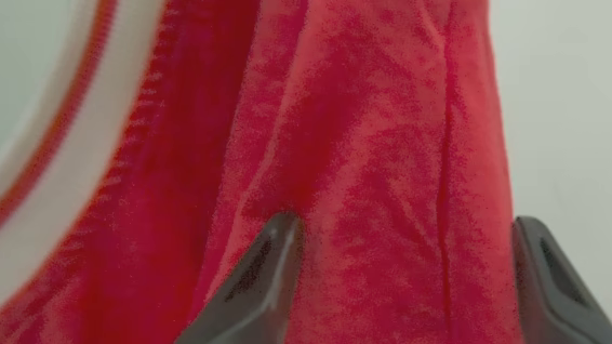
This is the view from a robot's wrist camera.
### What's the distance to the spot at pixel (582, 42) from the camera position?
52.9cm

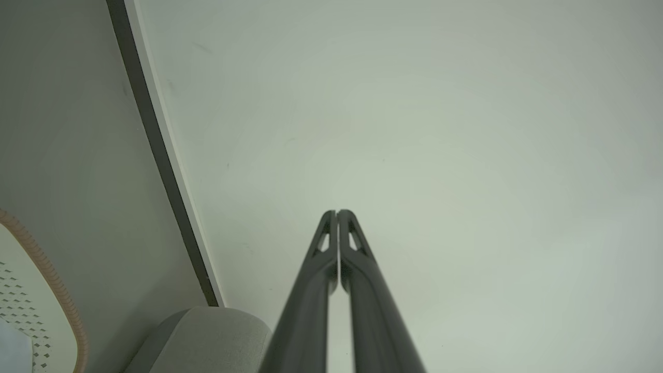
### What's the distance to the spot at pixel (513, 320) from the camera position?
92.6cm

